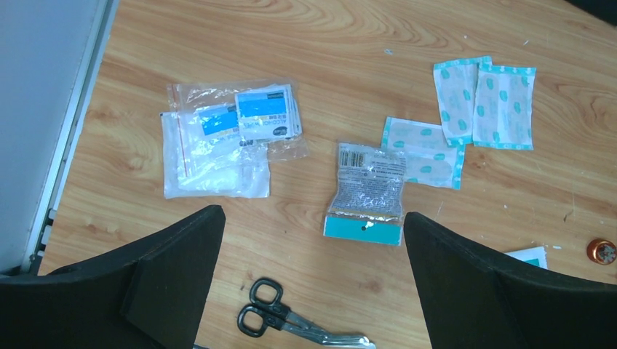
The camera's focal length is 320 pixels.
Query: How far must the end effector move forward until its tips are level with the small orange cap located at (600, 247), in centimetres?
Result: roughly 7.5 centimetres
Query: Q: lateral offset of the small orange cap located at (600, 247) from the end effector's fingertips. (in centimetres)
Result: 29.6 centimetres to the right
